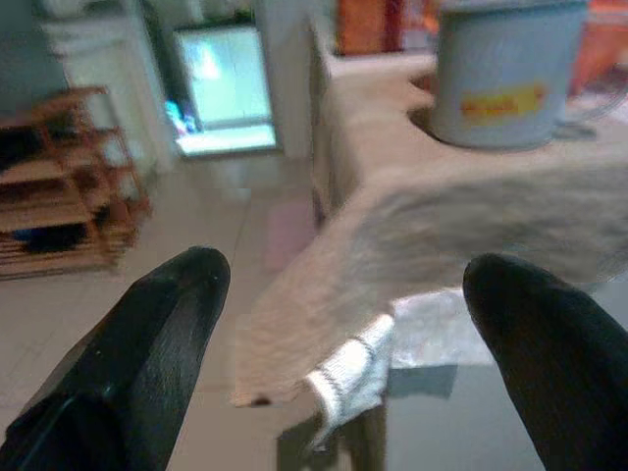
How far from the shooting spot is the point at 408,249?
248 millimetres

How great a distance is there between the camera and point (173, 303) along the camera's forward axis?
0.232 feet

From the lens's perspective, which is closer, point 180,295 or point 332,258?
point 180,295

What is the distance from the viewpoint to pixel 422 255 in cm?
25.4

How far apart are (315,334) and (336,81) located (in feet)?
1.134

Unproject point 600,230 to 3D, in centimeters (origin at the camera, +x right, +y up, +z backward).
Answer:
(17.7, 0.3, -25.3)

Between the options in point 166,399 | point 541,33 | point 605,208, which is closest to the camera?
point 166,399

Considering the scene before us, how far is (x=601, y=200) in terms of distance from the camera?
24.2cm

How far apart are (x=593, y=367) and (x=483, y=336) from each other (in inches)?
1.39

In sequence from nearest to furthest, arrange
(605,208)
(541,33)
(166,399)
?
1. (166,399)
2. (541,33)
3. (605,208)

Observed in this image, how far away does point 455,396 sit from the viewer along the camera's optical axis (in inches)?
15.03

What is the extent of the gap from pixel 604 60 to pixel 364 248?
250 millimetres

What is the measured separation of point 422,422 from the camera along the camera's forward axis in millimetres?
404

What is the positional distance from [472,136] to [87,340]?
0.804 ft

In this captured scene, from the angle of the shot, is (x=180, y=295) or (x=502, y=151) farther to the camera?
(x=502, y=151)

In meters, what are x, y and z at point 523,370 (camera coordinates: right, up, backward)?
(0.040, -0.027, -0.079)

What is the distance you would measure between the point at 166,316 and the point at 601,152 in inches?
10.72

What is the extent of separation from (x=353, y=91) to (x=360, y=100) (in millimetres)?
41

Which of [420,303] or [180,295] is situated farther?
[420,303]

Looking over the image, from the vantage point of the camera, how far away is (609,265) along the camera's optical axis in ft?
0.894

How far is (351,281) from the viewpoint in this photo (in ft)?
0.797

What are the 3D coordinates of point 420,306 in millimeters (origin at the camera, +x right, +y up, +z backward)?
(68, -50, -275)

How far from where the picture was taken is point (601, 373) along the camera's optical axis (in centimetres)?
6.0
